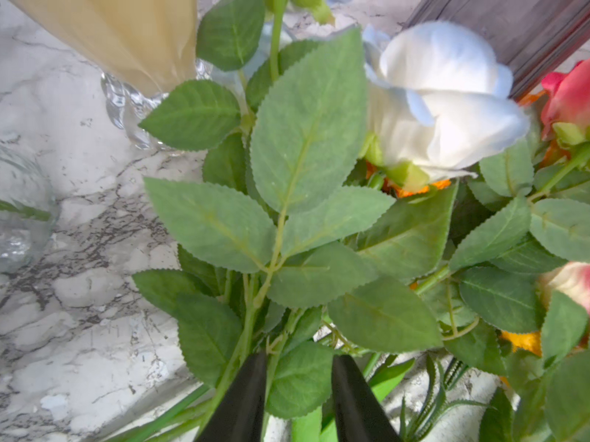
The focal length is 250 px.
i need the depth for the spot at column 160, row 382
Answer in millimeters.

About 159 mm

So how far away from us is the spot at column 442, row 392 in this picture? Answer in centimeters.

About 16.8 cm

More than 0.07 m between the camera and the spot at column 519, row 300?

Yes

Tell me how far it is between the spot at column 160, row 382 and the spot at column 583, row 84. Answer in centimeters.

About 29.5 cm

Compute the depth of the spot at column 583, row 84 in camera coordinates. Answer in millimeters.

About 132 mm

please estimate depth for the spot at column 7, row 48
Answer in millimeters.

About 181 mm

